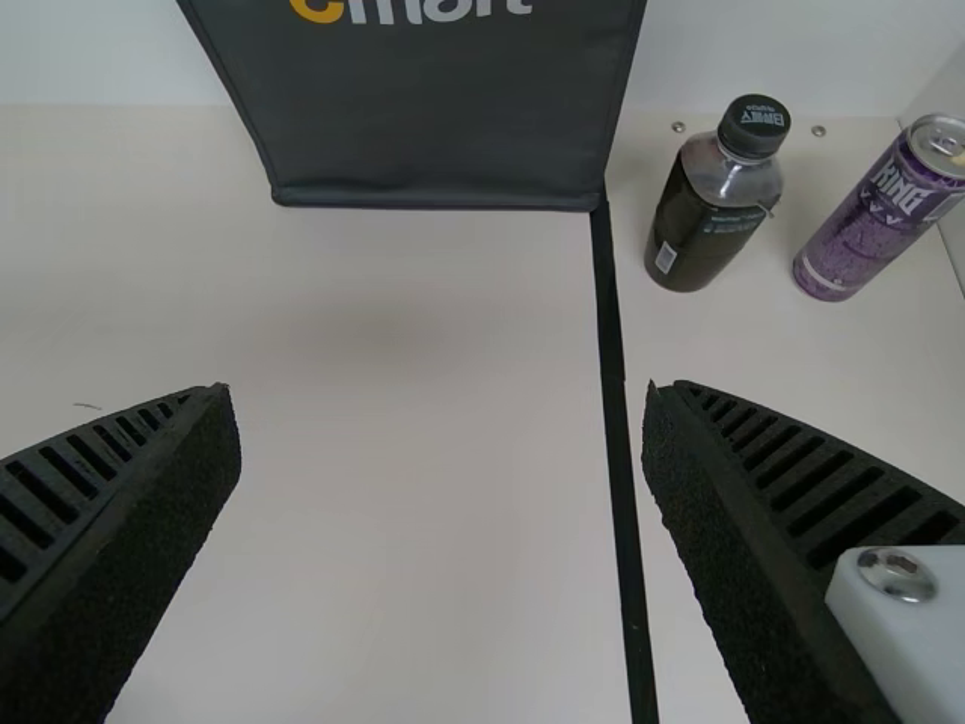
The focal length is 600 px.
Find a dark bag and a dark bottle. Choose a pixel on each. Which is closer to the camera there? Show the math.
Dark bag: pixel (433, 104), depth: about 44.6 cm
Dark bottle: pixel (726, 181), depth: about 39.2 cm
Depths: 39.2 < 44.6
Closer: dark bottle
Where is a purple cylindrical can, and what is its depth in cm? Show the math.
Position in the image: (912, 184)
Edge pixels: (859, 184), (919, 236)
Apparent size = sqrt((919 - 859)^2 + (236 - 184)^2) = 79 px
True size: about 5.5 cm
Depth = focal length * true size / apparent size = 600 * 5.5 / 79 = 41.8 cm
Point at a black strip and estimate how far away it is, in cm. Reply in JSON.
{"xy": [605, 270], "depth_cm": 51.8}
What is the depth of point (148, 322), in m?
0.49
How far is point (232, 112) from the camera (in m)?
0.59
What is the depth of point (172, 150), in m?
0.57
